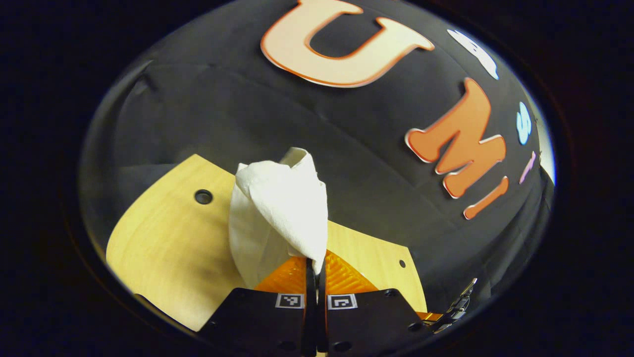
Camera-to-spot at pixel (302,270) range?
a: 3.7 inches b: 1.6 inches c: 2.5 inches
a
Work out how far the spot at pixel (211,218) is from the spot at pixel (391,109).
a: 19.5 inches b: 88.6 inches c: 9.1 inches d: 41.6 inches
a
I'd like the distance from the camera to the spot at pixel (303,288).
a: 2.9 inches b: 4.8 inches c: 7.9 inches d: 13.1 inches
a
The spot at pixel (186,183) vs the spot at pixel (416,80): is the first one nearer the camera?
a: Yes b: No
b
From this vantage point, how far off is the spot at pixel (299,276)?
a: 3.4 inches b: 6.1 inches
a
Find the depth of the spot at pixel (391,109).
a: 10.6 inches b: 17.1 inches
a
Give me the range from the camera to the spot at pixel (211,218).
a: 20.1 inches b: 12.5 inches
b
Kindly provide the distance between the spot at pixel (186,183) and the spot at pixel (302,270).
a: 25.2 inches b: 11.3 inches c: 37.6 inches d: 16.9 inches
d
